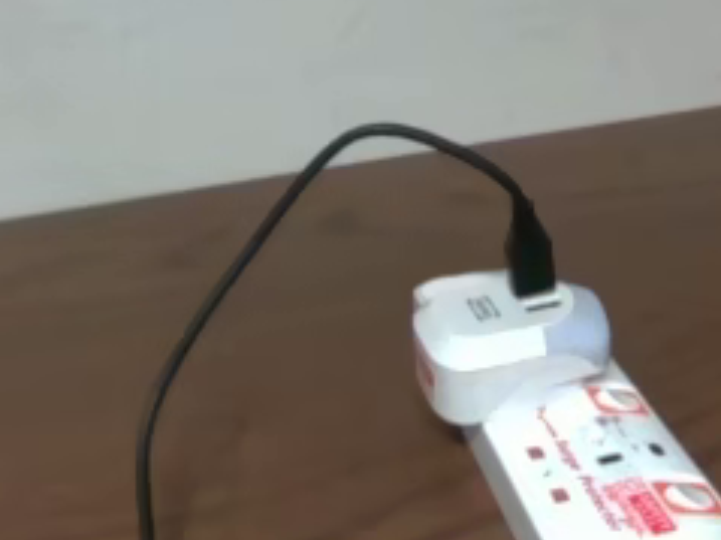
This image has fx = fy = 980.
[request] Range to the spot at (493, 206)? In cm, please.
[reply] 55.7 centimetres
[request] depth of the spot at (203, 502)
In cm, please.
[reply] 36.5 centimetres
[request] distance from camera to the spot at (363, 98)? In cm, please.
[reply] 60.8 centimetres
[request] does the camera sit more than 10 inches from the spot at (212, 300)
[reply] yes
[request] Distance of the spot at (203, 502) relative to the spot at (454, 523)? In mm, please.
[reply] 95 millimetres
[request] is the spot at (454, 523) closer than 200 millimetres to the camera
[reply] no
